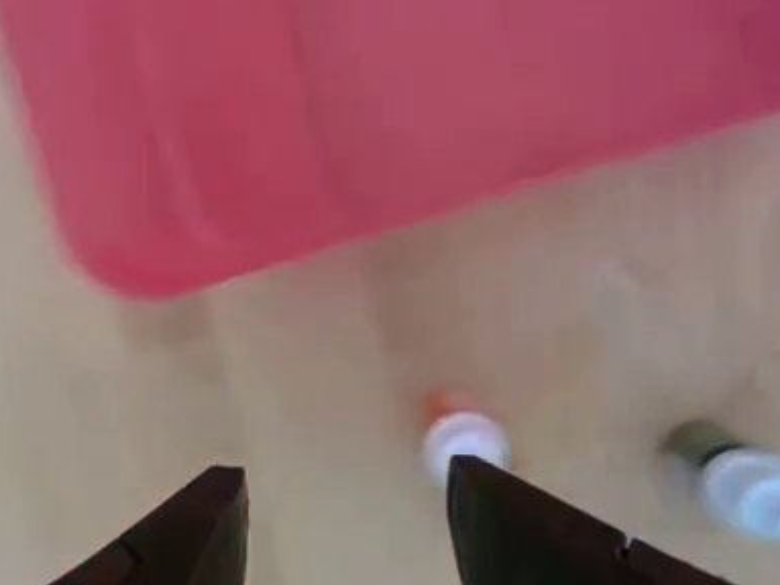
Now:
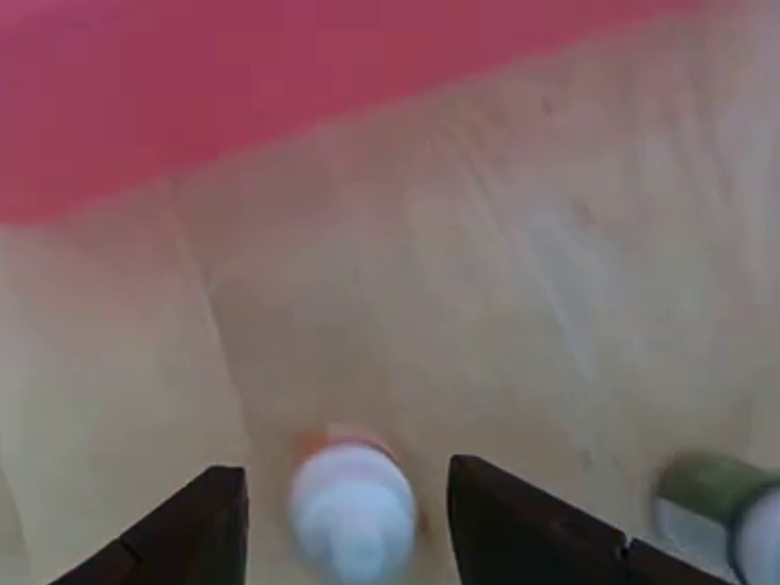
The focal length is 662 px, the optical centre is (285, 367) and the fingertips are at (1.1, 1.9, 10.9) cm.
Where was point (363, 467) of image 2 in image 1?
[474, 427]
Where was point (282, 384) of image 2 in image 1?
[419, 366]
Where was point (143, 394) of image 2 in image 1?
[329, 368]
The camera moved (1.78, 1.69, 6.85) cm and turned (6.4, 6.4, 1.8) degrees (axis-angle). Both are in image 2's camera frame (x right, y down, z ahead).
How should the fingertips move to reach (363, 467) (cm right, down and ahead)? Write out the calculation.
Match in image 1: (474, 427)
Lens distortion: small
Without the rotation = (474, 427) rotated by (-6.4, -6.4, -1.8) degrees = (401, 495)
Shift in x = 401 - 363 = 38 px
Pixels from centre = 401 - 285 = 116 px
Depth = (focal length * move right - pixels from centre * move ahead) / shift = (662 * 1.78 - 116 * 6.85) / 38 = (1178.36 - 794.6) / 38 = 383.76 / 38 = 10.1 cm
Right of the camera = (x - centre x) * depth / focal length = (363 - 285) * 10.1 / 662 = 1.2 cm
Down from the camera = (y - centre y) * depth / focal length = (467 - 367) * 10.1 / 662 = 1.5 cm
Offset = (right, down, depth) - fingertips = (1.2, 1.5, 10.1) - (1.1, 1.9, 10.9) = (0.1, -0.4, -0.8) cm
Between the fingers? yes
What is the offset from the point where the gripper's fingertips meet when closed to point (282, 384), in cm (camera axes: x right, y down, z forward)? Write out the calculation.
Match in image 1: (419, 366)
Lens distortion: small
Without the rotation = (419, 366) rotated by (-6.4, -6.4, -1.8) degrees = (345, 437)
Shift in x = 345 - 282 = 63 px
Pixels from centre = 345 - 285 = 60 px
Depth = (focal length * move right - pixels from centre * move ahead) / shift = (662 * 1.78 - 60 * 6.85) / 63 = (1178.36 - 411) / 63 = 767.36 / 63 = 12.2 cm
Right of the camera = (x - centre x) * depth / focal length = (282 - 285) * 12.2 / 662 = -0.1 cm
Down from the camera = (y - centre y) * depth / focal length = (384 - 367) * 12.2 / 662 = 0.3 cm
Offset = (right, down, depth) - fingertips = (-0.1, 0.3, 12.2) - (1.1, 1.9, 10.9) = (-1.2, -1.6, 1.3) cm
Between the fingers? no
